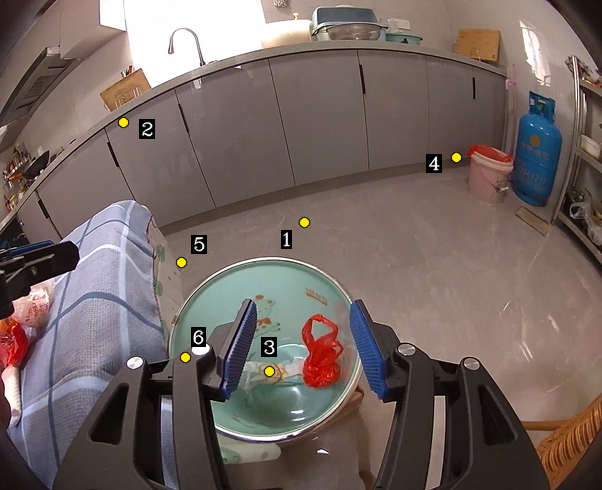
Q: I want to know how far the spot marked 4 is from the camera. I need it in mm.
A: Around 1175 millimetres.
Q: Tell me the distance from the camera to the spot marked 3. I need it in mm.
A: Around 331 millimetres.
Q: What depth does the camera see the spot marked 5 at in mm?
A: Around 993 millimetres.
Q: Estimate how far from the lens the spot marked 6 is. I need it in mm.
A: Around 67 millimetres.
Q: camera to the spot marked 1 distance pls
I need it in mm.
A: Around 1041 millimetres.
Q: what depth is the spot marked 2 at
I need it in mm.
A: Around 728 millimetres.
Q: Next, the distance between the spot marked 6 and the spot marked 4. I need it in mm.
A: Around 1642 millimetres.
